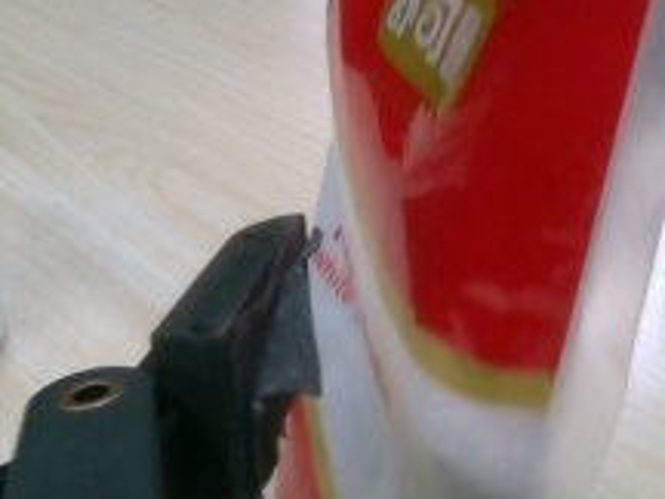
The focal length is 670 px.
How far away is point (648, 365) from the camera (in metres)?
0.28

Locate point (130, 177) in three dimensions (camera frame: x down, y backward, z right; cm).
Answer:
(-3.8, -36.5, -10.3)

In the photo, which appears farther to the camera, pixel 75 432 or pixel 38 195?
pixel 38 195

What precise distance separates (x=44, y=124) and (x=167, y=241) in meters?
0.13

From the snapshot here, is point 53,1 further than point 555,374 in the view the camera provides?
Yes

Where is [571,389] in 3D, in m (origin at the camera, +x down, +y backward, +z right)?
(0.015, -0.069, 0.025)

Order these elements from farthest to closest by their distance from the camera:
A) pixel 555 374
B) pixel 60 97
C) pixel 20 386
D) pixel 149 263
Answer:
pixel 60 97
pixel 149 263
pixel 20 386
pixel 555 374

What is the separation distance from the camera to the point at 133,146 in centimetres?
38.9

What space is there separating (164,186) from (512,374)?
318 mm

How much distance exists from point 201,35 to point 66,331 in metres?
0.32

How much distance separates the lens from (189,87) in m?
0.46

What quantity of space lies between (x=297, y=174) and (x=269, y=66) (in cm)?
15.1

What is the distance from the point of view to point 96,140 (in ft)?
1.29

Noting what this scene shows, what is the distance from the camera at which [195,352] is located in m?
0.07

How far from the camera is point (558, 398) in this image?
0.07m

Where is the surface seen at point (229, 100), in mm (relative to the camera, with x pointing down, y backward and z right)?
(-98, -446, -66)

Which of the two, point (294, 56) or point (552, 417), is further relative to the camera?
point (294, 56)

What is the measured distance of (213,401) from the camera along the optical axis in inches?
2.85

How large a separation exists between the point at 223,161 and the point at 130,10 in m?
0.25

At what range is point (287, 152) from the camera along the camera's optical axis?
397 mm

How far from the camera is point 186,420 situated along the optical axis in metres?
0.07

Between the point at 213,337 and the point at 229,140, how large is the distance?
0.34 metres

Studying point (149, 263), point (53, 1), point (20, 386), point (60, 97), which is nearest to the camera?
point (20, 386)
